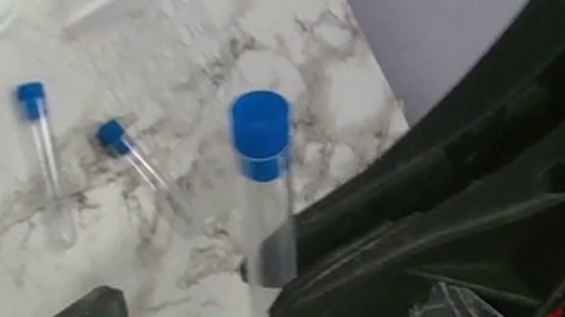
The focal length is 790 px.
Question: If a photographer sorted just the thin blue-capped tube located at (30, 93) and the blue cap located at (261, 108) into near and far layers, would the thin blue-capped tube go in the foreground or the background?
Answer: the background

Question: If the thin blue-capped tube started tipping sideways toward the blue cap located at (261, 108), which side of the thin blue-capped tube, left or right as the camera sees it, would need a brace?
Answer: right

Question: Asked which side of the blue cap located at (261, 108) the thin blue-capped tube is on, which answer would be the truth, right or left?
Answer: left

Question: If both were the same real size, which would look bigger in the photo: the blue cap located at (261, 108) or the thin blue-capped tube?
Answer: the blue cap

